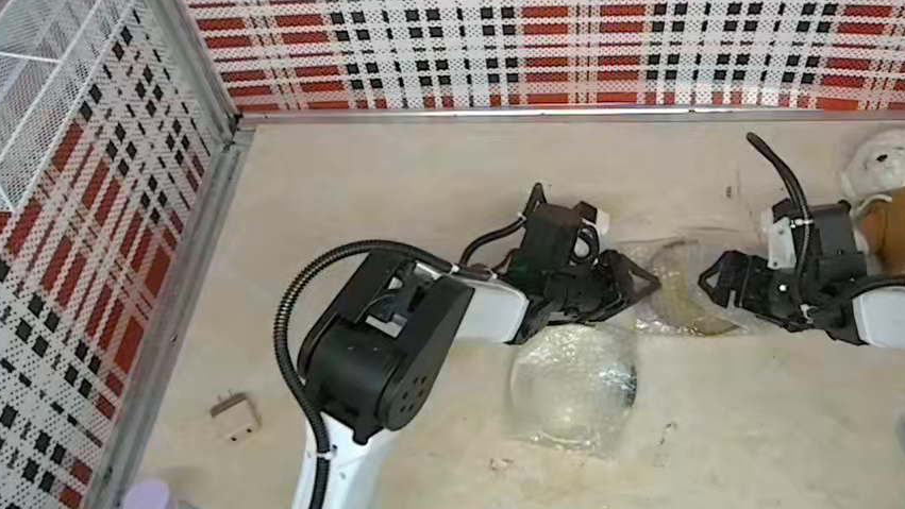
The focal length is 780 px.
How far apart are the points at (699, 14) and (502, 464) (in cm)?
69.1
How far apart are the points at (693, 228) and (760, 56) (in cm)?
31.4
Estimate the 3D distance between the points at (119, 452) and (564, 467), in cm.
53.6
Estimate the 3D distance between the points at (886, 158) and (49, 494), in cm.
108.0
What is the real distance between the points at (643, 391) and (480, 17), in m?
0.587
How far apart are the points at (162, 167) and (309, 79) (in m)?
0.257
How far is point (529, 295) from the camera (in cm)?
81.1
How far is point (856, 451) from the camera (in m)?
0.896
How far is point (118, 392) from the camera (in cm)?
98.5
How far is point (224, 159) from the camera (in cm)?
123.2
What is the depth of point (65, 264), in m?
0.884
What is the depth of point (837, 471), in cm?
88.5
